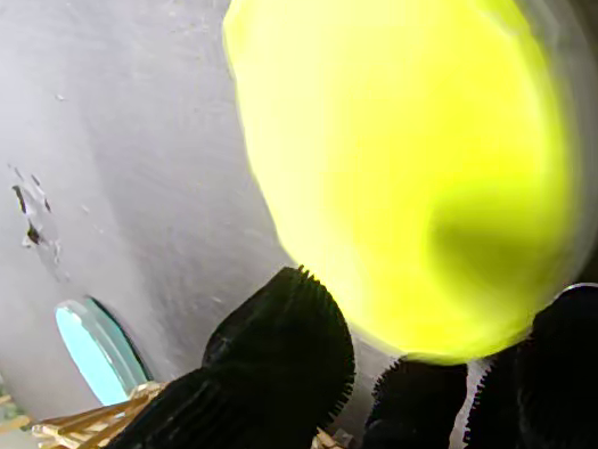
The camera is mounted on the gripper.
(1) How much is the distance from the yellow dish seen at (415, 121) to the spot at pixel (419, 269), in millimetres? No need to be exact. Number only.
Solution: 29
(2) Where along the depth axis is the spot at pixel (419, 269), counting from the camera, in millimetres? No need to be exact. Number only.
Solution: 122
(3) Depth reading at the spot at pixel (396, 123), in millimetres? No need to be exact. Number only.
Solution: 114
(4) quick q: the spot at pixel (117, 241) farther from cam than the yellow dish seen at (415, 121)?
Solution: Yes.
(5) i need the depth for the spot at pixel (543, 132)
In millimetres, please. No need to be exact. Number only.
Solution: 93
